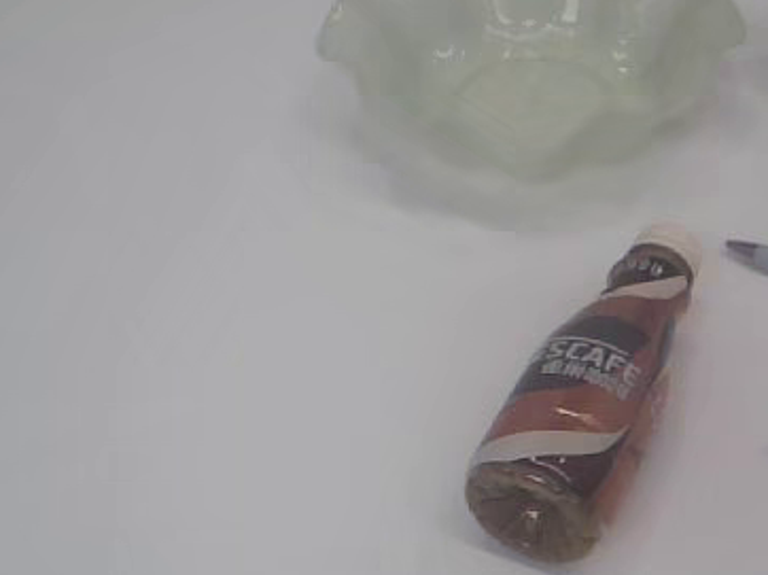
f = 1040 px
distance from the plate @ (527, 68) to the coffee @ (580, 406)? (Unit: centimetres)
30.9 cm
